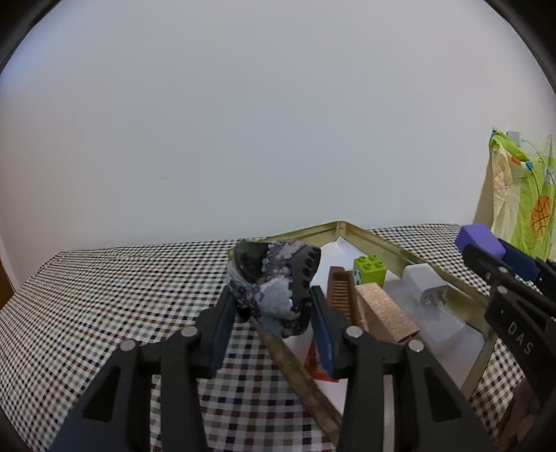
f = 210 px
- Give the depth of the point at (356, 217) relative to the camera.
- around 411 mm
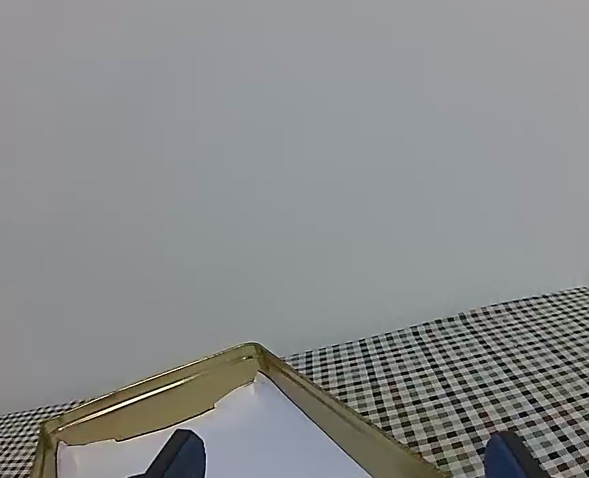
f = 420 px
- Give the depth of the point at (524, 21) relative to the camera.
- around 376 mm
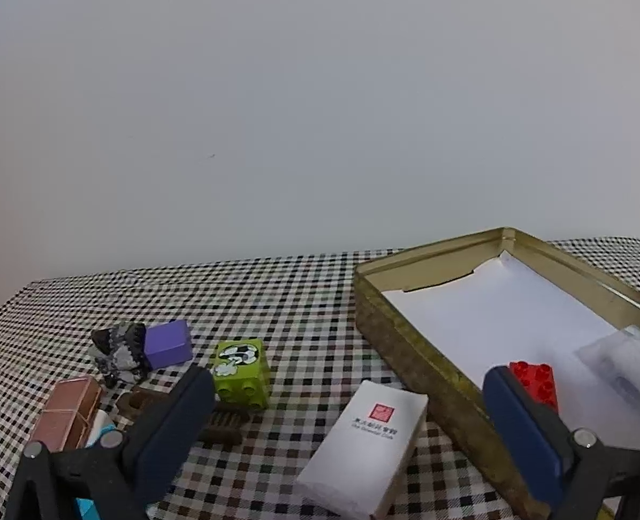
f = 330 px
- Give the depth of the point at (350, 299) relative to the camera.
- around 305 mm
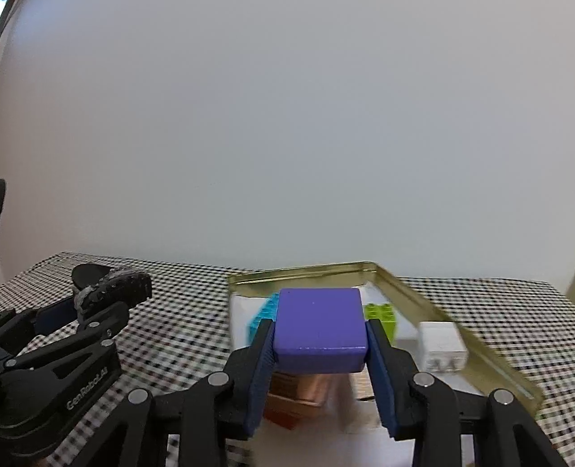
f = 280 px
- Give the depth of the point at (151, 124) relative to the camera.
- around 448 mm
